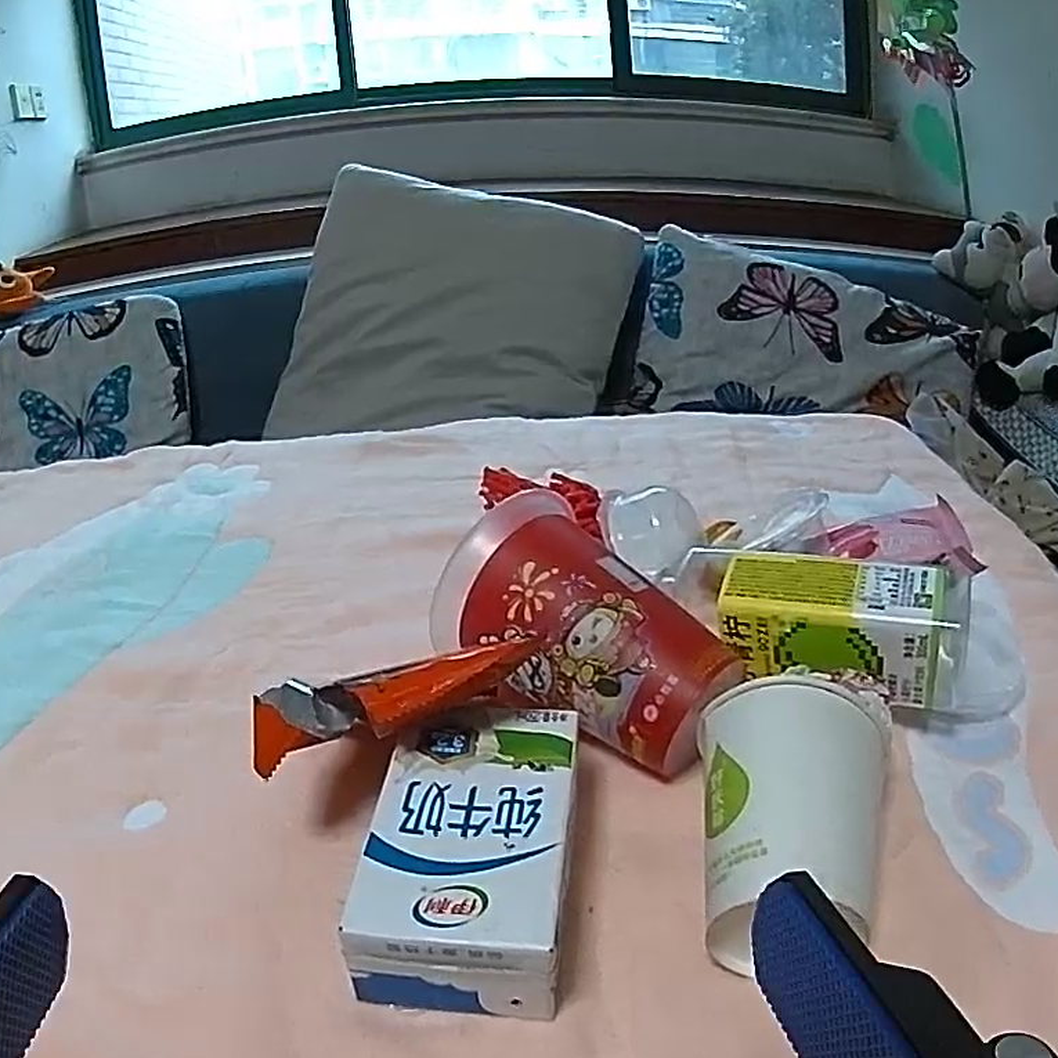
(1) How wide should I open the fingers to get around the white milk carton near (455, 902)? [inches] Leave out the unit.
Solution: 2.5
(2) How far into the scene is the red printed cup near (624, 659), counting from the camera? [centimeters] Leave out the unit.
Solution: 31.1
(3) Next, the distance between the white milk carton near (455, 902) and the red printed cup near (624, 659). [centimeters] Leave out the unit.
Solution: 12.0
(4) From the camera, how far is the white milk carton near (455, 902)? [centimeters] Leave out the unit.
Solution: 23.9
